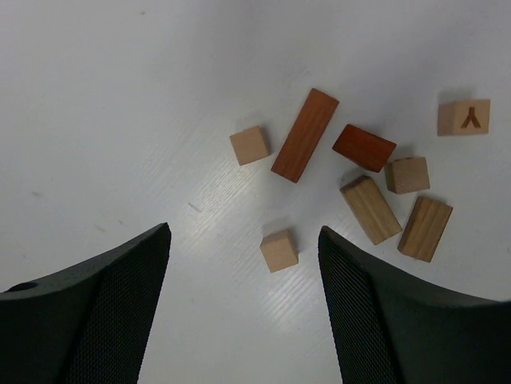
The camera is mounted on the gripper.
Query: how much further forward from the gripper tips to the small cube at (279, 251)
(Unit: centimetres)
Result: Only counting the approach direction, the small cube at (279, 251) is forward of the fingertip plane by 7.0 centimetres.
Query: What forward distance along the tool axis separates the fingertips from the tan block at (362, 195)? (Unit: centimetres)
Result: Moving straight along its axis, the tool tip reaches the level of the tan block at (362, 195) after 10.2 centimetres.
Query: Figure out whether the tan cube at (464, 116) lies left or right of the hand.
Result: From the hand's current position, the tan cube at (464, 116) is to the right.
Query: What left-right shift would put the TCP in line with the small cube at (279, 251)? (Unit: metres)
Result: Compared with the fingertips, the small cube at (279, 251) sits off to the side by 0.030 metres right.
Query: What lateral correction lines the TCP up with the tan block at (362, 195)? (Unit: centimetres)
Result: The TCP must translate sideways to align with the tan block at (362, 195), by 10.5 centimetres right.
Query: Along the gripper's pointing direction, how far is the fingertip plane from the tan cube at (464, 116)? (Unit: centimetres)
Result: Looking down the gripper's axis, the fingertips are behind the tan cube at (464, 116) by 14.4 centimetres.
